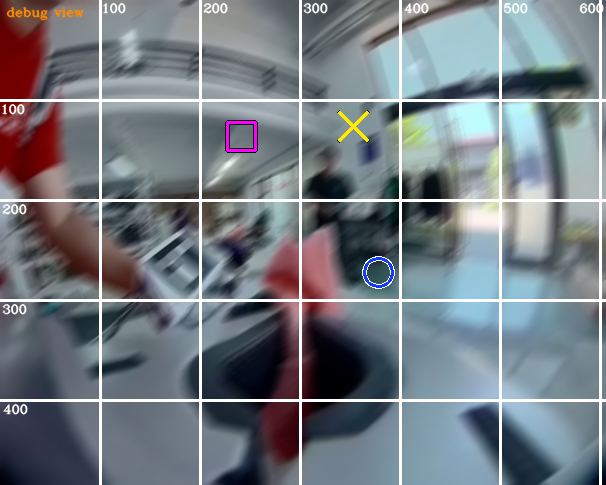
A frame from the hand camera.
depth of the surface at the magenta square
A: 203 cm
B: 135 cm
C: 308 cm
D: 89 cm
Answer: C
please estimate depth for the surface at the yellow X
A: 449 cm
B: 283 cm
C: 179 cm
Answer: B
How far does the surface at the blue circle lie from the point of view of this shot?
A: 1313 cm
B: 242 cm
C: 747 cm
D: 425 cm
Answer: B
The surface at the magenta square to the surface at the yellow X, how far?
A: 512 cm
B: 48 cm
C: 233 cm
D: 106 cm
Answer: C
